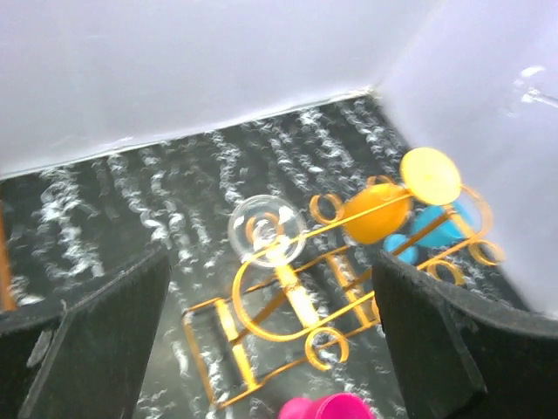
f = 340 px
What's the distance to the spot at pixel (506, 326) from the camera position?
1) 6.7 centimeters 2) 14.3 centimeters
1
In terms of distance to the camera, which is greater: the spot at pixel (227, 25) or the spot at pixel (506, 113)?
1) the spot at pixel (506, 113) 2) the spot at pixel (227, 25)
1
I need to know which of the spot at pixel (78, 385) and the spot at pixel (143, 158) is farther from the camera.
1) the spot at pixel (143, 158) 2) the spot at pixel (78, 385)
1
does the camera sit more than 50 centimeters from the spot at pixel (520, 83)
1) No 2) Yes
2
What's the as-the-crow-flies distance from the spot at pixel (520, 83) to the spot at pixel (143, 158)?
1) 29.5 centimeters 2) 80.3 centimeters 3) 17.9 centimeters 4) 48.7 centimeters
2
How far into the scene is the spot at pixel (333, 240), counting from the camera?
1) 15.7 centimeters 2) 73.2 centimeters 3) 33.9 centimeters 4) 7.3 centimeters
2
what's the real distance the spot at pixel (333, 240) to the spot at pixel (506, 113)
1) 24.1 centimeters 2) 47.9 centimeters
2
